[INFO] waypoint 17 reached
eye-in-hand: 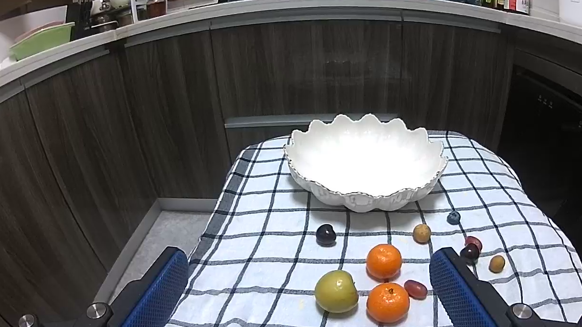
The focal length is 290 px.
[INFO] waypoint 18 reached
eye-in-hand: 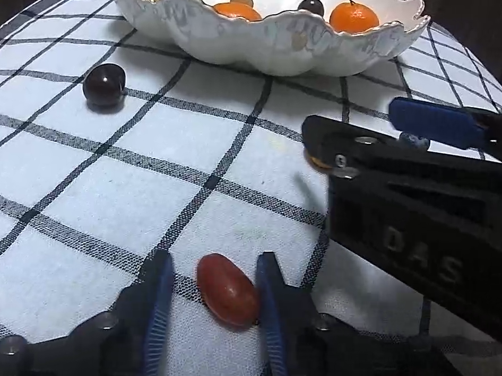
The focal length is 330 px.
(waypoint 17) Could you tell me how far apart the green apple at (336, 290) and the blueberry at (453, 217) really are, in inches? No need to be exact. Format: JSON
{"answer_in": 9}
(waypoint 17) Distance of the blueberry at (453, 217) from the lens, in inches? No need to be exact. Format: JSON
{"answer_in": 16}
